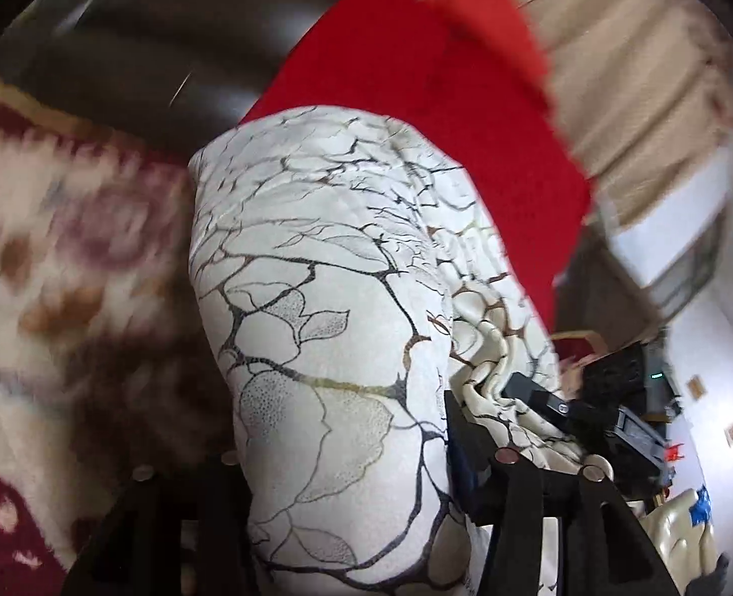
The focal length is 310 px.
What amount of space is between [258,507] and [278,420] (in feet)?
0.08

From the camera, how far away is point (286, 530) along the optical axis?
0.186 ft

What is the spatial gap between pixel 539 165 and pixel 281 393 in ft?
2.67

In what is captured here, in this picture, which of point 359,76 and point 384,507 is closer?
point 384,507

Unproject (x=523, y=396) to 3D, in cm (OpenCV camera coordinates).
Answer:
(8.3, 5.0, 14.2)

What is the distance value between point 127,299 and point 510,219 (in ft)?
2.30

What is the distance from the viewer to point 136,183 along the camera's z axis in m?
0.22

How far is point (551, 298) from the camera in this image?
787 millimetres

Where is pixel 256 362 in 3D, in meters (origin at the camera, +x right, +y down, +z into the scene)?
(-0.030, 0.017, 0.080)

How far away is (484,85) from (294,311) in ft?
2.27

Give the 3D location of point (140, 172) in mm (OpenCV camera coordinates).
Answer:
(-225, -131, 231)

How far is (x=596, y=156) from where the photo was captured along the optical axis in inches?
34.73

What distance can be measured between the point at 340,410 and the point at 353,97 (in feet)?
1.62

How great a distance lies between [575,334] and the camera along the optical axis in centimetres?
78.9

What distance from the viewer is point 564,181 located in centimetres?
70.2

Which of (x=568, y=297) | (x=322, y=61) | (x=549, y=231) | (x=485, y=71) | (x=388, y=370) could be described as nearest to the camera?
(x=388, y=370)

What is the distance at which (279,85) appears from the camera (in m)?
0.37

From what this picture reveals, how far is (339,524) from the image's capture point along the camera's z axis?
0.187ft

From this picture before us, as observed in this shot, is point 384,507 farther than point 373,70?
No

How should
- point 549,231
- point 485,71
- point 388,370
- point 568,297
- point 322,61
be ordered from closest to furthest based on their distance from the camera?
1. point 388,370
2. point 322,61
3. point 485,71
4. point 549,231
5. point 568,297

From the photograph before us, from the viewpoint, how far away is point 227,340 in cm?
8.8

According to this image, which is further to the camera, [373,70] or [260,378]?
[373,70]

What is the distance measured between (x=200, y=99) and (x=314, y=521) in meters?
0.48
